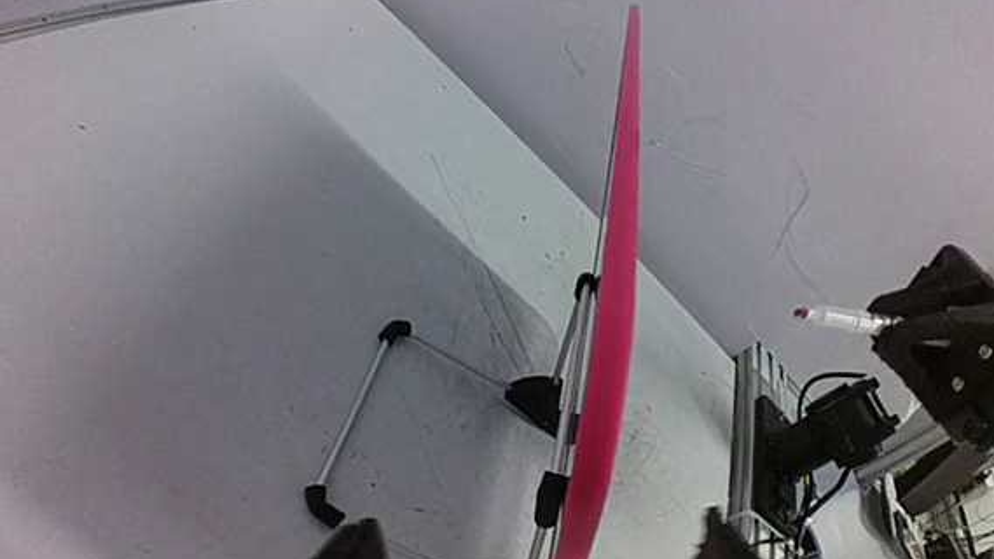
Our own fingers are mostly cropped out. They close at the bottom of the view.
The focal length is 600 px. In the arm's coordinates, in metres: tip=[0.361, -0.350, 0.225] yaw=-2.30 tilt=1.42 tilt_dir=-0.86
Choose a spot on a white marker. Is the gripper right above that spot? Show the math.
White marker: at (860, 322)
Going straight down, the gripper lands at: (545, 550)
Error right in the image ≈ 0.137 m
Error up in the image ≈ 0.116 m
Image right, in the arm's axes = (cos(yaw), sin(yaw)) = (cos(-2.30), sin(-2.30)) = (-0.666, -0.746)
Image up, in the arm's axes = (-sin(yaw), cos(yaw)) = (0.746, -0.666)
Move = error right × image right + error up × image up = 0.137 × (-0.666, -0.746) + 0.116 × (0.746, -0.666) = (-0.005, -0.179) m
Target = tip + move = (0.361, -0.350) + (-0.005, -0.179) = (0.356, -0.529) m
Length of the move = √((-0.005)² + (-0.179)²) = 0.179 m
Lined up (within 0.02 m)? 0.179 ≥ 0.02, so no
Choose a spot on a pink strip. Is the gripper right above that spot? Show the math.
Pink strip: at (612, 348)
Going straight down, the gripper lands at: (545, 550)
Error right in the image ≈ -0.010 m, ignoring height (the point only appears right of the landing spot because of the viewpoint)
Error up in the image ≈ 0.022 m
Image right, in the arm's axes = (cos(yaw), sin(yaw)) = (cos(-2.30), sin(-2.30)) = (-0.666, -0.746)
Image up, in the arm's axes = (-sin(yaw), cos(yaw)) = (0.746, -0.666)
Move = error right × image right + error up × image up = -0.010 × (-0.666, -0.746) + 0.022 × (0.746, -0.666) = (0.023, -0.007) m
Target = tip + move = (0.361, -0.350) + (0.023, -0.007) = (0.384, -0.357) m
Length of the move = √(0.023² + (-0.007)²) = 0.024 m
Lined up (within 0.02 m)? 0.024 ≥ 0.02, so no
